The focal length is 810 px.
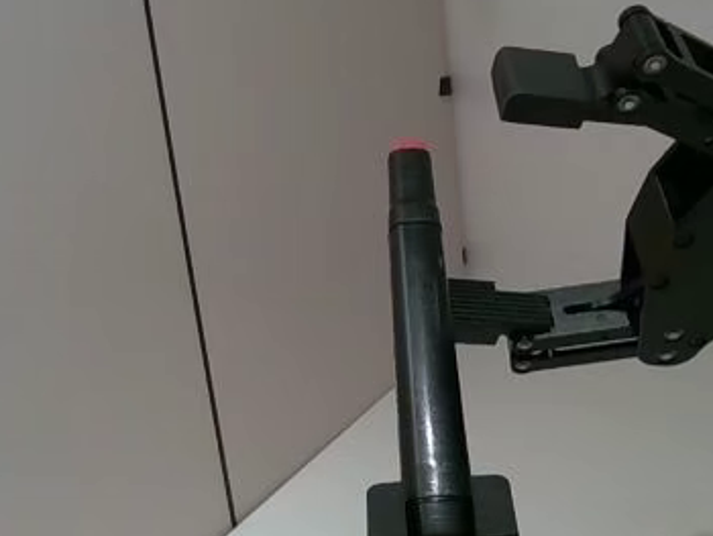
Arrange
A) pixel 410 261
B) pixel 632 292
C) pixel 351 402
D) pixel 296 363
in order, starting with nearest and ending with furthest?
1. pixel 410 261
2. pixel 632 292
3. pixel 296 363
4. pixel 351 402

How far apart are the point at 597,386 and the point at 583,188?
0.188 meters

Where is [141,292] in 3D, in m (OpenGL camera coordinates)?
(-0.118, -0.013, -0.453)

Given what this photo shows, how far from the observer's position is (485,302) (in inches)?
8.87

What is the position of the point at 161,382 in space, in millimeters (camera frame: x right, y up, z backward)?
(-111, -65, -472)

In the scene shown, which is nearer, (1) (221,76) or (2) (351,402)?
(1) (221,76)

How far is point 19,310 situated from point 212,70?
18.9 centimetres

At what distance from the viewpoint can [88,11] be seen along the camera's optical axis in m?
0.409

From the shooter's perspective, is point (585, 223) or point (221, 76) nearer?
point (221, 76)

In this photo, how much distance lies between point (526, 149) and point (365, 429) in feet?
1.029

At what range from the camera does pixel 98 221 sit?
1.393 feet

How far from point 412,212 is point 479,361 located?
583 mm

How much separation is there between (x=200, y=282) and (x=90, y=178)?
103 millimetres

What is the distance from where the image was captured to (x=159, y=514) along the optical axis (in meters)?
0.477

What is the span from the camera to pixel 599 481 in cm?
55.4

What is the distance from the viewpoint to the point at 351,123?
0.635 meters

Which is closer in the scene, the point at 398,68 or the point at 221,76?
the point at 221,76

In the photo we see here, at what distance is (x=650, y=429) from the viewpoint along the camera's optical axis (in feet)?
2.031

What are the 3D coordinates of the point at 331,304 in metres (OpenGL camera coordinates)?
(-0.019, -0.028, -0.628)

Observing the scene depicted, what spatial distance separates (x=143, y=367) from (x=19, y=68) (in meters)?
0.173

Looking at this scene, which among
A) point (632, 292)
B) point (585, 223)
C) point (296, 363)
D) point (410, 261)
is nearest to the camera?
point (410, 261)

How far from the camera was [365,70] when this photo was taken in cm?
64.8

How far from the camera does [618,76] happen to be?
6.40 inches
